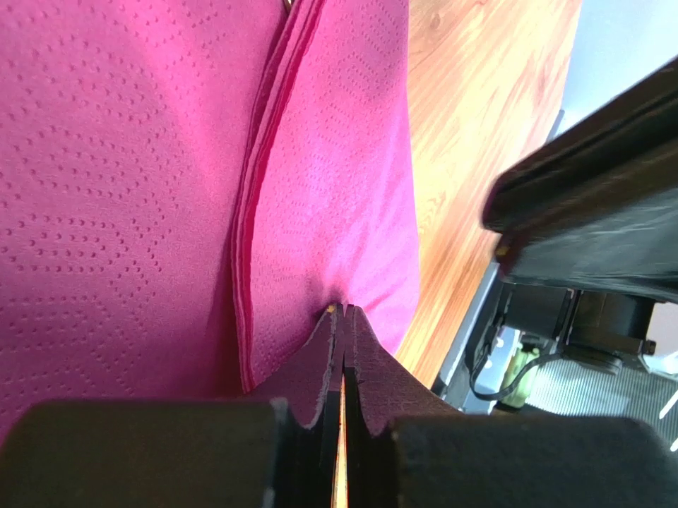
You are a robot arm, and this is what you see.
distance from camera to the napkin @ (88, 212) = 6.8 cm
distance from camera to the spot at pixel (646, 148) = 7.9 cm
distance from camera to the spot at pixel (131, 226) = 7.4 cm
distance from camera to the spot at pixel (618, 259) = 7.8 cm
distance from camera to the spot at pixel (556, 387) = 425.2 cm
